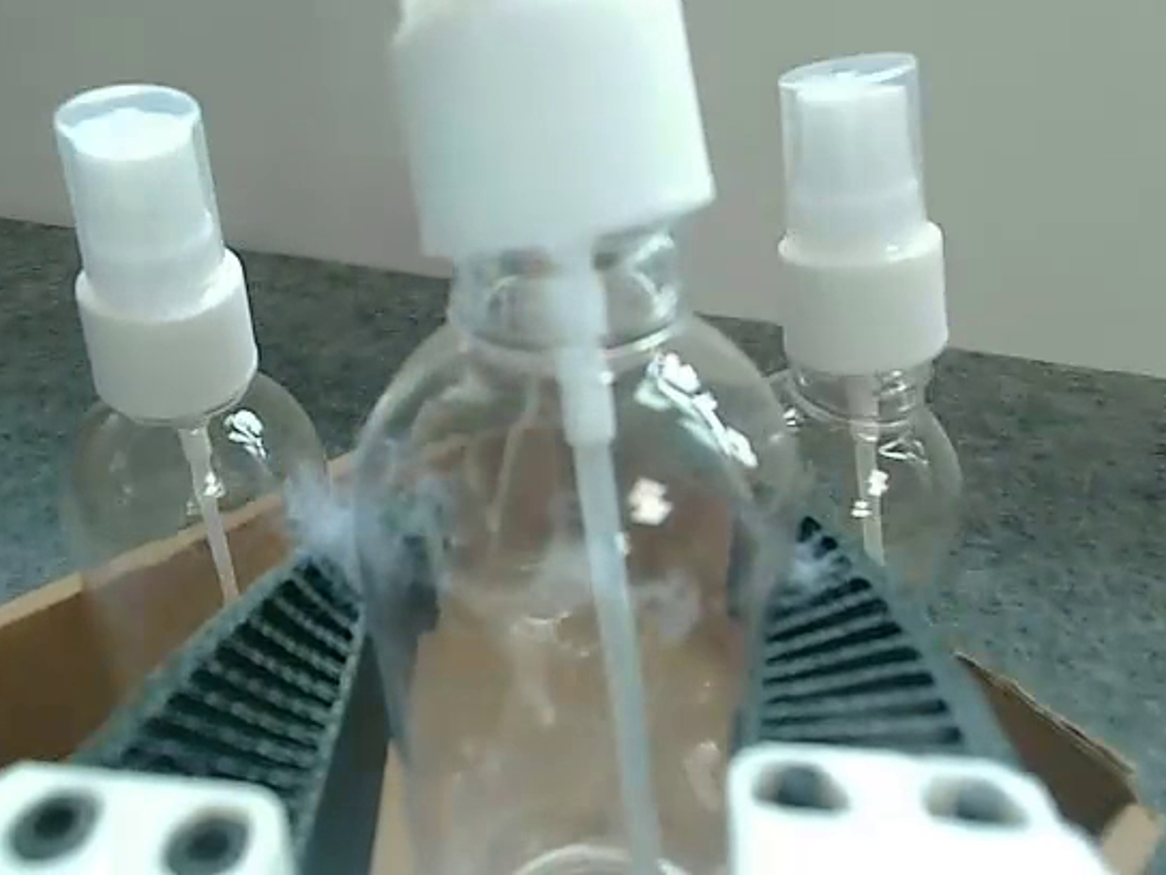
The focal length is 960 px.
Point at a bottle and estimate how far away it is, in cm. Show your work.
Position in the image: (864, 322)
Edges: (786, 334), (946, 322)
Apparent span = √((946 - 786)² + (334 - 322)²) = 160 px
Physical span ≈ 2.2 cm
Distance = focal length × physical span / apparent span = 960 × 2.2 / 160 = 13.2 cm
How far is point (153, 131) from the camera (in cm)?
12.6
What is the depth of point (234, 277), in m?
0.141
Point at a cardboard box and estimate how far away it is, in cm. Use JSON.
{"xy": [31, 691], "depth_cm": 19.2}
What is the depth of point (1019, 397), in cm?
32.6
